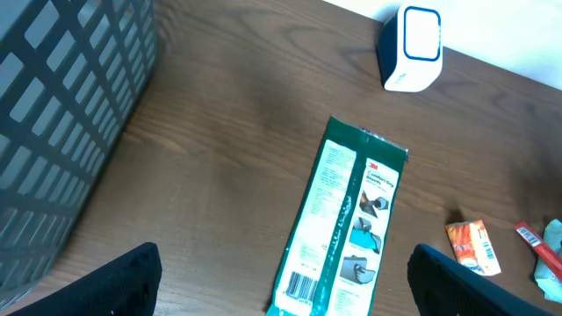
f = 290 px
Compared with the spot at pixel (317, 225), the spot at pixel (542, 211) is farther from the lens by 11.6 centimetres.
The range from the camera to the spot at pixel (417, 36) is 45.8 centimetres.
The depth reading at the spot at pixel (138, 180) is 36.3 centimetres.
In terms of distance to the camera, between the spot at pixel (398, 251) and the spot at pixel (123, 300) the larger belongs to the spot at pixel (398, 251).
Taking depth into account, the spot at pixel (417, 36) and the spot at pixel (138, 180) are 47.1 centimetres apart.
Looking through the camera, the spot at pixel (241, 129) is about 41.7 centimetres away.
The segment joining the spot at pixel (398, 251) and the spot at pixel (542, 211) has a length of 31.6 centimetres.
